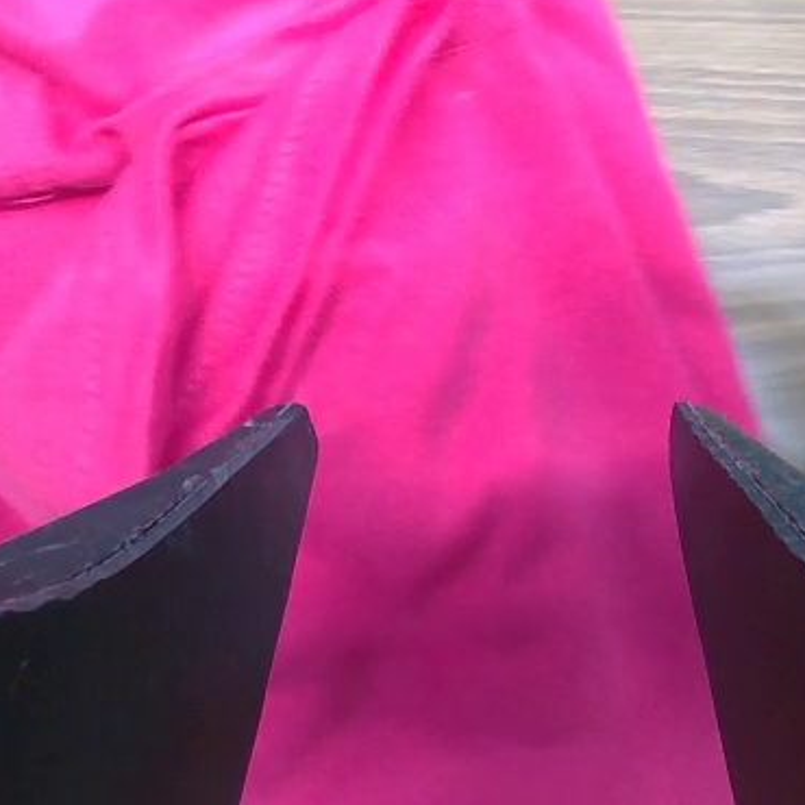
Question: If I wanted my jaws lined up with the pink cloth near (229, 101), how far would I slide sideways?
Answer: It's 5.6 cm to the left.

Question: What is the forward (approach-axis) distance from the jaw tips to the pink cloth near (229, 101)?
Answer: It's 6.9 cm.

